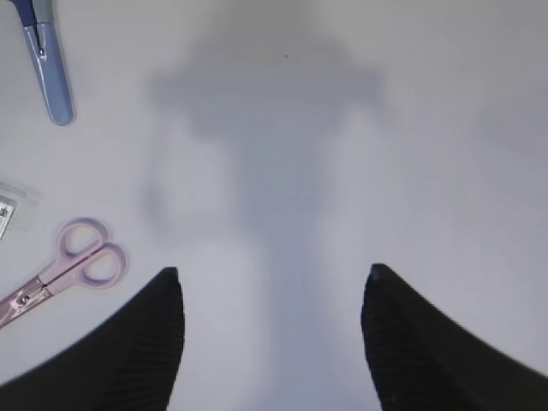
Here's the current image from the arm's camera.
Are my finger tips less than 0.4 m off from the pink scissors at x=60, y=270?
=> Yes.
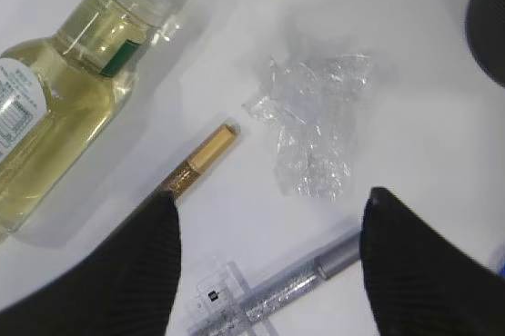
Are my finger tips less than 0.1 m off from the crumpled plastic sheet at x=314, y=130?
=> No.
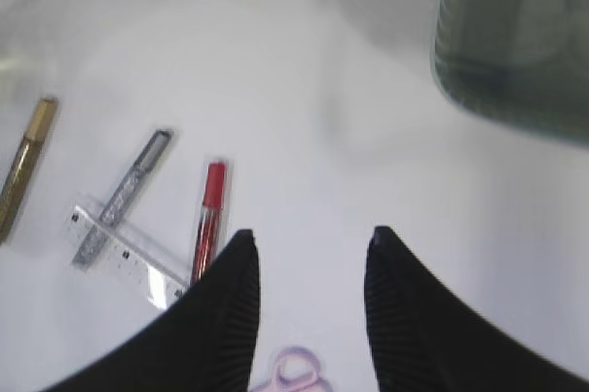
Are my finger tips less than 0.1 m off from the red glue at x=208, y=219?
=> No.
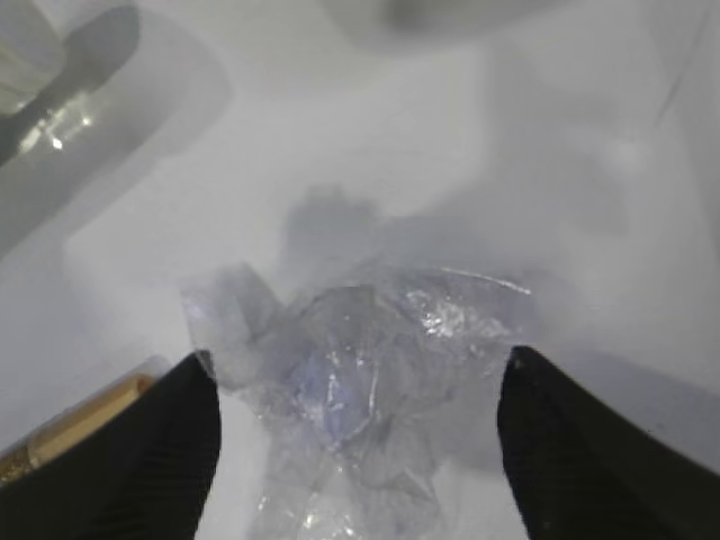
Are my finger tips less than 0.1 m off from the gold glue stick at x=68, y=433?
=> Yes.
